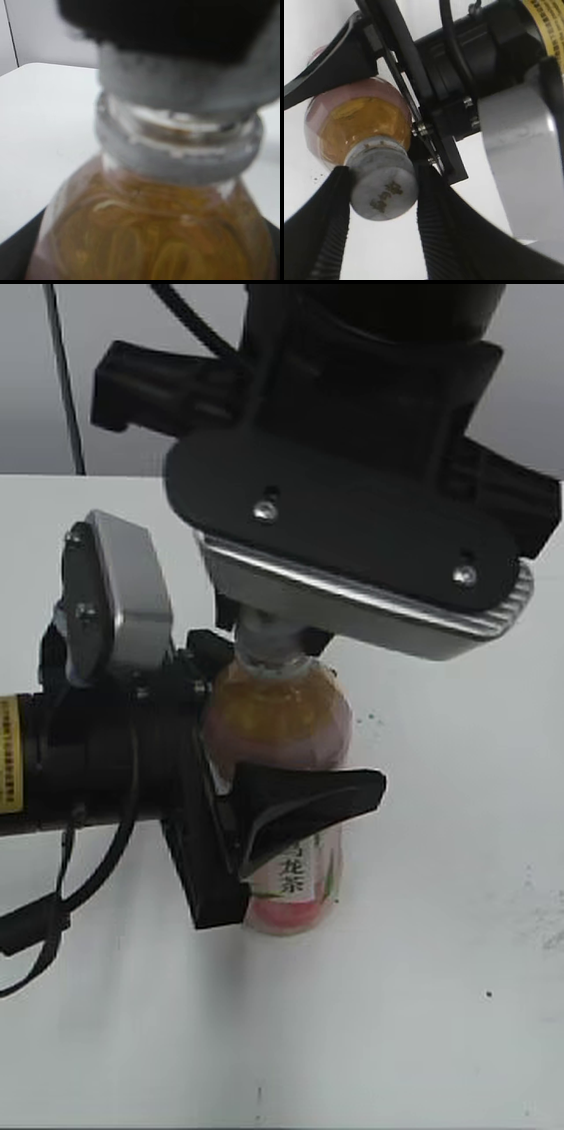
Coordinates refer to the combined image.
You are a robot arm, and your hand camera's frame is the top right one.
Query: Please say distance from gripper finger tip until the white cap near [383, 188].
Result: 0.6 centimeters.
